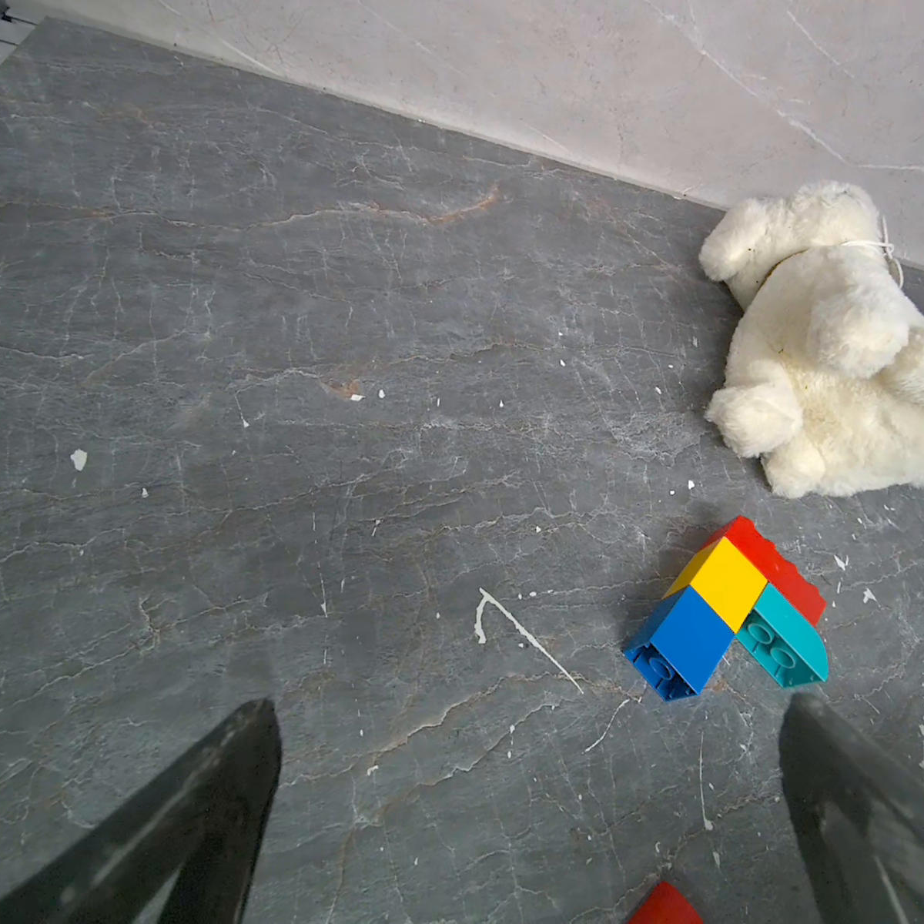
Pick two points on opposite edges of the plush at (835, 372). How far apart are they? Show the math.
Actual span ≈ 22.7 cm
Opposite edges: (722, 219), (919, 487)
Apparent span = √((919 − 722)² + (487 − 219)²) = 333 px
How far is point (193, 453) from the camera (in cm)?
26.3
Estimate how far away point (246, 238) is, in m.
0.336
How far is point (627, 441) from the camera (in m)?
0.343
